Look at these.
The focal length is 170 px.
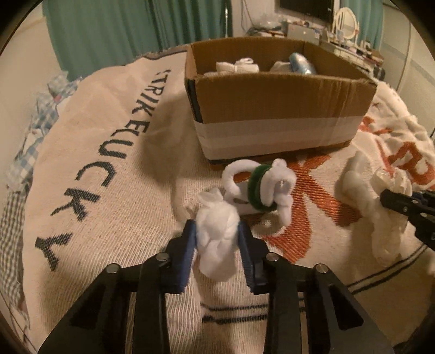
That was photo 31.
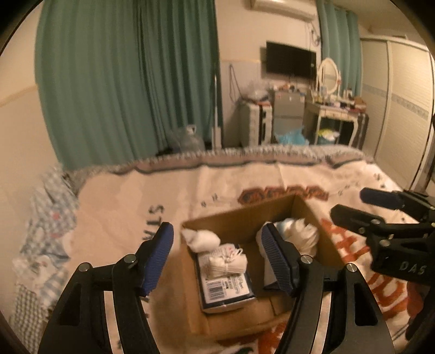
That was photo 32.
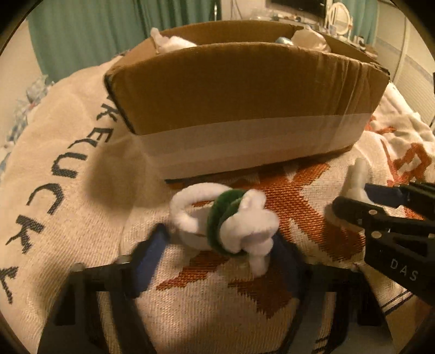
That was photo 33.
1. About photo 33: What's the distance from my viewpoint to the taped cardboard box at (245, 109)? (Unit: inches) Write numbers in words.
three inches
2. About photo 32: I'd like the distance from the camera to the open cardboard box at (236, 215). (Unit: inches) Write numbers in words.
eleven inches
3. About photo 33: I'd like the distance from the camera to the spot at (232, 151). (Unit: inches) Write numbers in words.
four inches
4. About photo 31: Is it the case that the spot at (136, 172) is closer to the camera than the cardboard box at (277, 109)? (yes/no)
no
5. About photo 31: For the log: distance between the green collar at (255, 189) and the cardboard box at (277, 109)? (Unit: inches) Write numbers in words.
three inches
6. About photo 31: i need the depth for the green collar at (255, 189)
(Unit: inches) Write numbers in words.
five inches
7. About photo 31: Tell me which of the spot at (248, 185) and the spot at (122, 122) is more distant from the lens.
the spot at (122, 122)
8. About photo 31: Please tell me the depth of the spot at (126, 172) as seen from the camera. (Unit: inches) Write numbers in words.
six inches
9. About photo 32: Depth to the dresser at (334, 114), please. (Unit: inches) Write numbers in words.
sixty inches
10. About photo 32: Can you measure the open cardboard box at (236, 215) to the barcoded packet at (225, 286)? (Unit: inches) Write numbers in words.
five inches
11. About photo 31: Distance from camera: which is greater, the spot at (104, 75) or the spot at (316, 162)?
the spot at (104, 75)
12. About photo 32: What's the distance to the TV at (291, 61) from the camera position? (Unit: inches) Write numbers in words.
fifty-nine inches
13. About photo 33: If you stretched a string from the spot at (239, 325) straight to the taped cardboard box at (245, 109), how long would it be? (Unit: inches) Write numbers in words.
five inches
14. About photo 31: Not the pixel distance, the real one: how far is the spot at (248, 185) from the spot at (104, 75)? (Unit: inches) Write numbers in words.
eighteen inches
